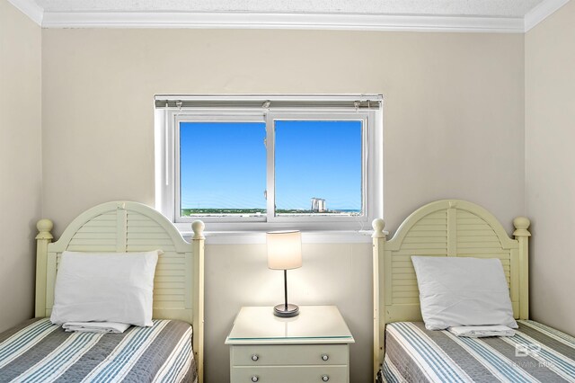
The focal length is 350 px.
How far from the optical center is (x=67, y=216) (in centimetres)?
218

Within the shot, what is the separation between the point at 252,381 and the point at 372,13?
2188 mm

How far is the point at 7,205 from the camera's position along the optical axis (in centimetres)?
193

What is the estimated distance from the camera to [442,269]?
1998 mm

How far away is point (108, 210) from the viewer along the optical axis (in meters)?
2.12

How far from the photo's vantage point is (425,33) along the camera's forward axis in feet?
7.33

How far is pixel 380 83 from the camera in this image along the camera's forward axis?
2236 mm

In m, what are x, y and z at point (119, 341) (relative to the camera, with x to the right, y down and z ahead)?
(-0.79, 0.70, 1.67)

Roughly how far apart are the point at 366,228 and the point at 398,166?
0.46m

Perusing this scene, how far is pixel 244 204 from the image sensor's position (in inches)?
93.9

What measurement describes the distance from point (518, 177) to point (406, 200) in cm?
73

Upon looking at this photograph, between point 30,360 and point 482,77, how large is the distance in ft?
9.19

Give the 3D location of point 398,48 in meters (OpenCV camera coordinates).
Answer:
(0.70, -0.90, 2.23)

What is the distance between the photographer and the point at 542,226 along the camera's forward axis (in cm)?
210

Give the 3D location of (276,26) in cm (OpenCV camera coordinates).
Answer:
(-7, -102, 220)

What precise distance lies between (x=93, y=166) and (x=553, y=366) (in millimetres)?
2546

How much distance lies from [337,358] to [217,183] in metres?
1.29

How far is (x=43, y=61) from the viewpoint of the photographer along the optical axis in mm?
2186
